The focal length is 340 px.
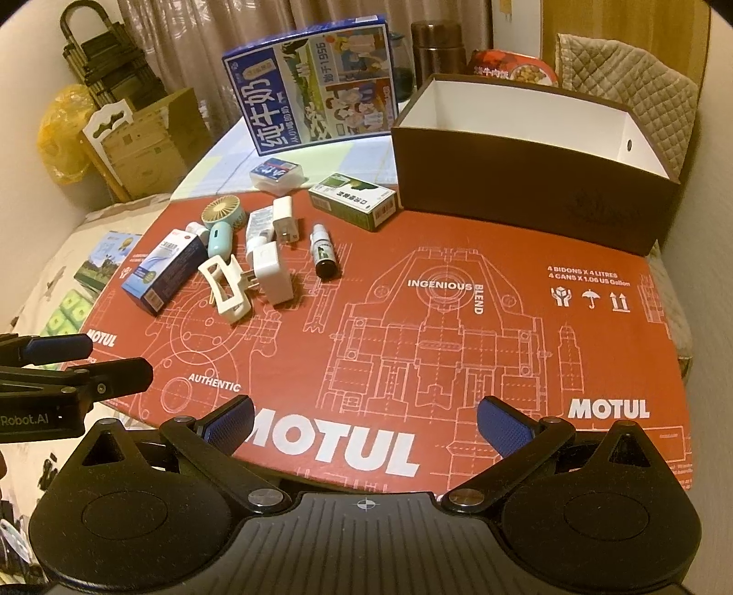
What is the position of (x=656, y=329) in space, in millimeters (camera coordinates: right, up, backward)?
(312, -13, -270)

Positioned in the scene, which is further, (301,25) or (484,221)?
(301,25)

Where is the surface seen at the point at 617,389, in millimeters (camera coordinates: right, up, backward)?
(231, -66, -248)

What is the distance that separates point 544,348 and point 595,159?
0.668ft

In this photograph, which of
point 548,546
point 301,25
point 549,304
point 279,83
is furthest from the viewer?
point 301,25

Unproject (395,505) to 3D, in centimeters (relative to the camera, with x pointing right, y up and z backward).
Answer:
(0.6, -3.5, -5.7)

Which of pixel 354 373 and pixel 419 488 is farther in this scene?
pixel 354 373

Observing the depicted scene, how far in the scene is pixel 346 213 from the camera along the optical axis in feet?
1.388

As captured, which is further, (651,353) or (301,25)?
(301,25)

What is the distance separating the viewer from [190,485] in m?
0.056

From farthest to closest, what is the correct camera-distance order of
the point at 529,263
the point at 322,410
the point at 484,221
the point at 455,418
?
the point at 484,221
the point at 529,263
the point at 322,410
the point at 455,418

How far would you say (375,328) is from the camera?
0.332 m

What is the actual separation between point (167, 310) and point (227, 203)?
0.589ft

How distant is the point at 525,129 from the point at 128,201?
1.582 m

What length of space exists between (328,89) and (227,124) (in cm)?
158.3

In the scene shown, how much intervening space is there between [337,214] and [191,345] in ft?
0.815

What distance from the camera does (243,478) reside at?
0.063m

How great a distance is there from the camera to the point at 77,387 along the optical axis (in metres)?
0.107

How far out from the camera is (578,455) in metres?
0.075

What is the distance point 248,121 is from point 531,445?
652 millimetres

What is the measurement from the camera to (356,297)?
35.9 centimetres

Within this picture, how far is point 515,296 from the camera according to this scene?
1.072 ft

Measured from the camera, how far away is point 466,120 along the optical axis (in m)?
0.508
